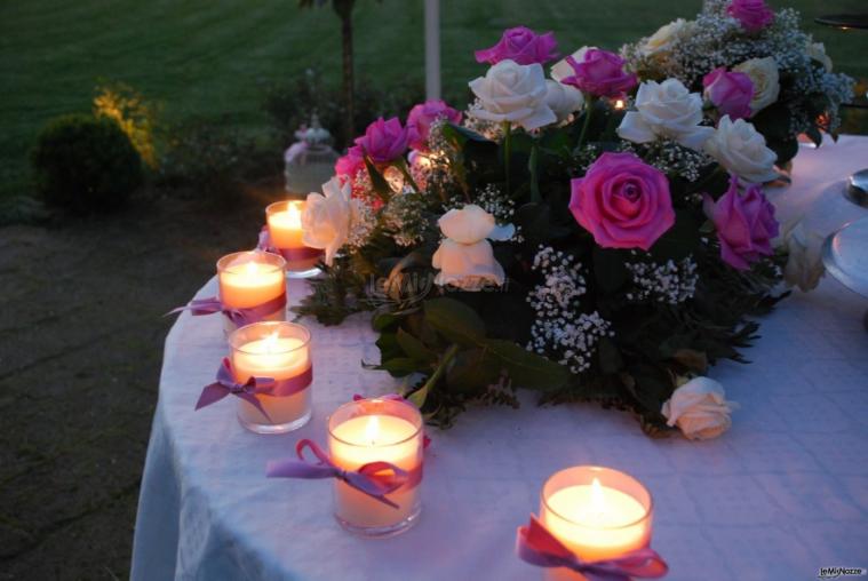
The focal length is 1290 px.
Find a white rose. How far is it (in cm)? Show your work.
Location: (666, 116)
Edge pixels: (627, 112), (714, 129)
Span in pixels = √((714 - 627)² + (129 - 112)²) = 89 px
Real span ≈ 8.0 cm
Depth = focal length × real span / span in pixels = 1290 × 8.0 / 89 = 116.0 cm
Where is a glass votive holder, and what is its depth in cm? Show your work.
Location: (377, 445)
Edge pixels: (375, 398), (380, 536)
Span in pixels = √((380 - 375)² + (536 - 398)²) = 138 px
Real span ≈ 10.6 cm
Depth = focal length × real span / span in pixels = 1290 × 10.6 / 138 = 99.1 cm
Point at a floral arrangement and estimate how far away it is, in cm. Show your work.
Location: (554, 240)
Edge pixels: (307, 233), (783, 257)
Span in pixels = √((783 - 307)² + (257 - 233)²) = 477 px
Real span ≈ 43.2 cm
Depth = focal length × real span / span in pixels = 1290 × 43.2 / 477 = 116.8 cm
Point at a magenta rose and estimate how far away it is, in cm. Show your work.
Location: (622, 201)
Edge pixels: (572, 180), (671, 225)
Span in pixels = √((671 - 572)² + (225 - 180)²) = 109 px
Real span ≈ 9.0 cm
Depth = focal length × real span / span in pixels = 1290 × 9.0 / 109 = 106.5 cm
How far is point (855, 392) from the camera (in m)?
1.206
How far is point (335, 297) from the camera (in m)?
1.334
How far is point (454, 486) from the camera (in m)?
1.049
